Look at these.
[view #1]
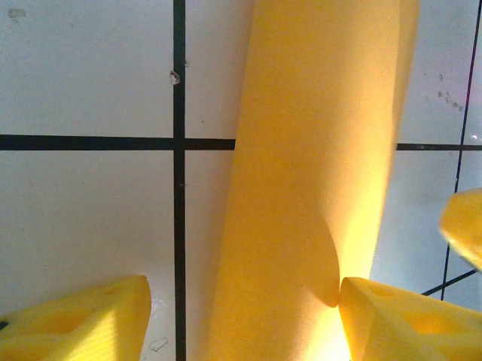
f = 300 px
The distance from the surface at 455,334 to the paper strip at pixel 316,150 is 53 millimetres.
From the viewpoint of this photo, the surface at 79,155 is 84 millimetres away.
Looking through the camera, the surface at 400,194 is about 170 millimetres away.
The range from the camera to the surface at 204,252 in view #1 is 109 millimetres.
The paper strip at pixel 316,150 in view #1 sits 87 millimetres from the camera.
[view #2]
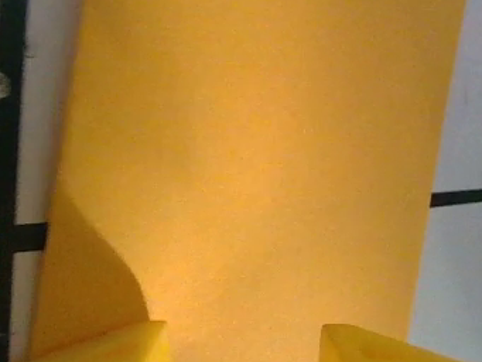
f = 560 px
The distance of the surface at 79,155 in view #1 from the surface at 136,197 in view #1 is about 20 millimetres.
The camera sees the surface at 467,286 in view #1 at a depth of 238 millimetres.
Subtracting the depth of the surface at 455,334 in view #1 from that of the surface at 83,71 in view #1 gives 20 millimetres.
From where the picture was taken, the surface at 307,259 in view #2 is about 117 millimetres away.
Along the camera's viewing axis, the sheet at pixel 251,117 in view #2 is 100 millimetres out.
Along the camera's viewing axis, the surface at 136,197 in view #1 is 94 millimetres out.
